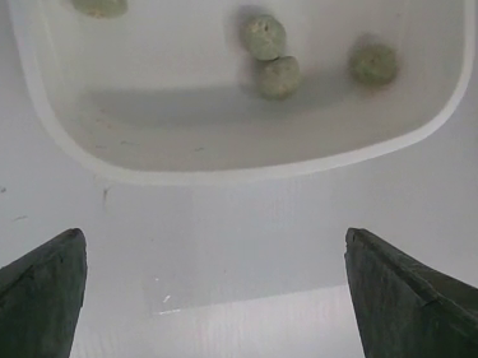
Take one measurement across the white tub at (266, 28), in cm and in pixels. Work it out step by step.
True size ≈ 27.2 cm
Endpoints: (14, 28), (473, 28)
Size in pixels = 473 - 14 = 459 px
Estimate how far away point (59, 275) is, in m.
0.124
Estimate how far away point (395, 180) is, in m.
0.404
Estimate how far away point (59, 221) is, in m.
0.339
